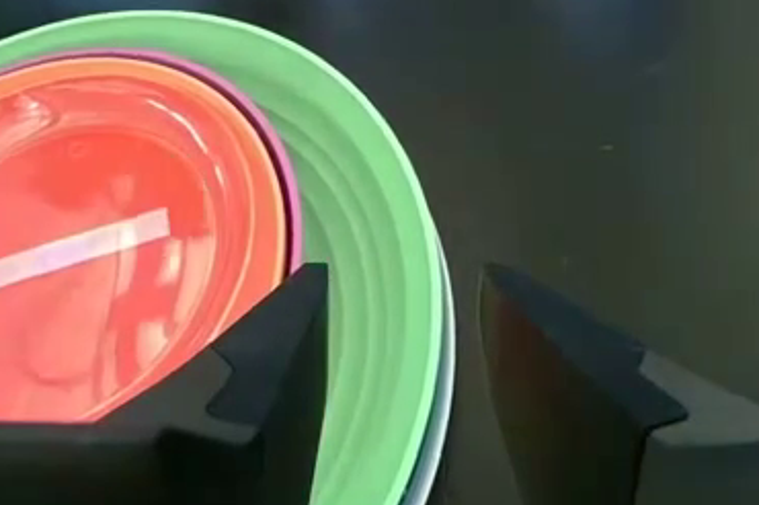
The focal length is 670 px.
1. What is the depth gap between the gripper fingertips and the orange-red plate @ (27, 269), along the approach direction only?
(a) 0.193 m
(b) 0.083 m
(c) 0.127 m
c
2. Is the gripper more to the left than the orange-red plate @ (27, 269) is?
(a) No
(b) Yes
a
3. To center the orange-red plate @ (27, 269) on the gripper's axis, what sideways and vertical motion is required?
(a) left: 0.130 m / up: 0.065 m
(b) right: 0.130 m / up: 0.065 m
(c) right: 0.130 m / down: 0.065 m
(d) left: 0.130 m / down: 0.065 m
d
